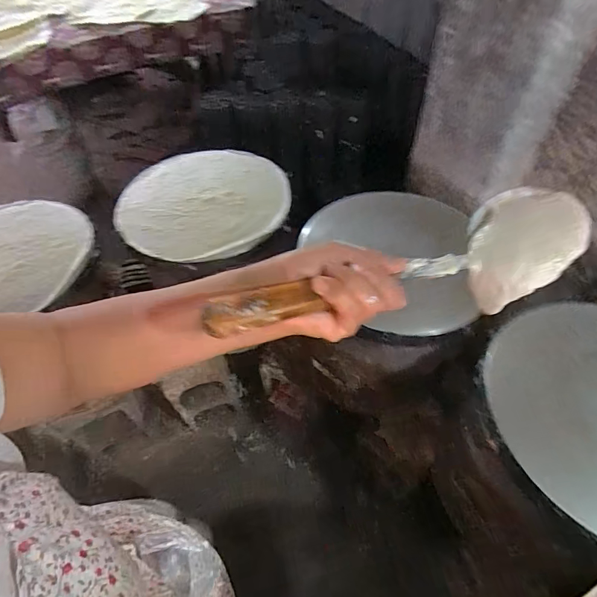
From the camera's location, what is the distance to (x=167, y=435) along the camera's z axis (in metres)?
1.475

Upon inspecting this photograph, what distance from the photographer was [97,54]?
166.1 cm

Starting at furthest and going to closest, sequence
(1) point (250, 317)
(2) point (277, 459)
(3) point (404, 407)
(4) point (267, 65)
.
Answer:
(2) point (277, 459) → (4) point (267, 65) → (3) point (404, 407) → (1) point (250, 317)

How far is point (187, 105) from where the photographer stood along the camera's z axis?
253.9cm

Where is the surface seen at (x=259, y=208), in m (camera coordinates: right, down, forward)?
(-0.088, -0.200, 0.874)

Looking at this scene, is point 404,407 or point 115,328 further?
point 404,407

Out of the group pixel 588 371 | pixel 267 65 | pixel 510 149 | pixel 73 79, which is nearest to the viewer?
pixel 588 371

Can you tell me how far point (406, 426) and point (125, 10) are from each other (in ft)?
7.219

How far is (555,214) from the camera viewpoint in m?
0.364

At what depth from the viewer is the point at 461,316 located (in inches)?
26.32

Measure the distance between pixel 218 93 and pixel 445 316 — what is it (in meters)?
1.016

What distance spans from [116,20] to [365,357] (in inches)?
78.01

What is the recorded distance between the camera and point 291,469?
137.5 centimetres

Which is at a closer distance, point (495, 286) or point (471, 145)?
point (495, 286)

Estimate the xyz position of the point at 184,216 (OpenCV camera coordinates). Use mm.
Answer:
(-253, -181, 866)

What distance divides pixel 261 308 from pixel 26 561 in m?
0.184

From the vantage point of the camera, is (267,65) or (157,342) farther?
(267,65)

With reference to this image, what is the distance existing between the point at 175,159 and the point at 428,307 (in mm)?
711

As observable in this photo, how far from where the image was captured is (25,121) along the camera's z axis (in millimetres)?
1879

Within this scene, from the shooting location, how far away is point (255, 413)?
4.888 ft

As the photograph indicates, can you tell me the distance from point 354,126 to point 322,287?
1128mm

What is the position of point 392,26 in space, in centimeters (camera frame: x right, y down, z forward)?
(31.6, -90.8, 130.8)

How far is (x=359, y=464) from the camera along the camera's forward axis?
124.0cm
